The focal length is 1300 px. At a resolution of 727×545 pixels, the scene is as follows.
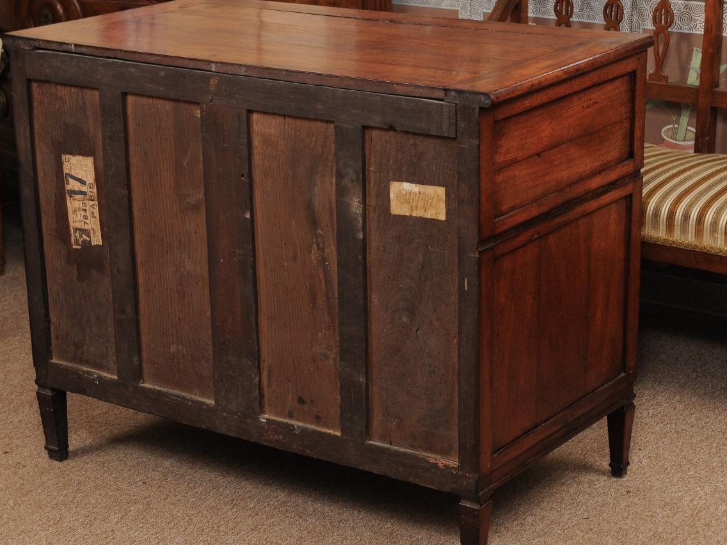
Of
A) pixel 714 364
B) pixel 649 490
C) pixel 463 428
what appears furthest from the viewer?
pixel 714 364

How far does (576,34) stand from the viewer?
2.46m

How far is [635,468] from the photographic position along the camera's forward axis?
107 inches

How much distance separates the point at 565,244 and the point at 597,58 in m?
0.33

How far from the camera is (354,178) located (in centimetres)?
221

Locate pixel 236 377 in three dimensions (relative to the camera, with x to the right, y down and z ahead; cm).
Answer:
(-24, 20, 248)

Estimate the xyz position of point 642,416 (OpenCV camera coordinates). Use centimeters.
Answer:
(63, 33, 294)

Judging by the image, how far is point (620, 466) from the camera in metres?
2.66

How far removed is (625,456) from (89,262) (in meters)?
1.16

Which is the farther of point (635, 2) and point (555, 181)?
point (635, 2)

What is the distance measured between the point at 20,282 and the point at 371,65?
1980 millimetres

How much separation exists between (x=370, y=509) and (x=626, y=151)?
2.81 ft

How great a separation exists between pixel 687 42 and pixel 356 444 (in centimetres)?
168

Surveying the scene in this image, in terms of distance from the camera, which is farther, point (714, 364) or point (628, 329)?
point (714, 364)

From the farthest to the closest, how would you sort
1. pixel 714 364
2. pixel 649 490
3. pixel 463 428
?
1. pixel 714 364
2. pixel 649 490
3. pixel 463 428

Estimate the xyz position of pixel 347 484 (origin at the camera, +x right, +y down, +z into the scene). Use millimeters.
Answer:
(-32, 438, 2682)

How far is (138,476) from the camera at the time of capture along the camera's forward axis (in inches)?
108

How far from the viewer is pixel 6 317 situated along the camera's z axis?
3618 mm

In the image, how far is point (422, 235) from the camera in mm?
2163

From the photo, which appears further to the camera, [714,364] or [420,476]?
[714,364]

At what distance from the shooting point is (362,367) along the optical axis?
7.56ft

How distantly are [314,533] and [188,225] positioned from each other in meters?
0.63

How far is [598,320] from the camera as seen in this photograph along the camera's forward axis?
2475mm
